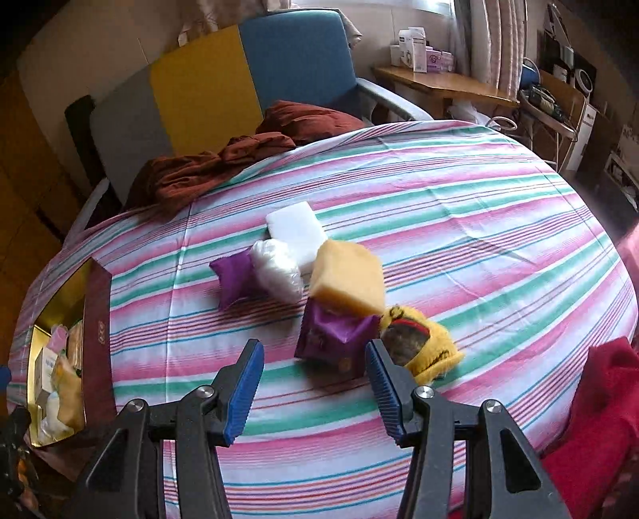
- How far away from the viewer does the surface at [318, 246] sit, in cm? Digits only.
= 25
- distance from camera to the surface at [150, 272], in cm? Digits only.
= 30
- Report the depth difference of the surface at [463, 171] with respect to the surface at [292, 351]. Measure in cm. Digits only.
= 11
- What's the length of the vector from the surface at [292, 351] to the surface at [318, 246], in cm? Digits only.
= 11
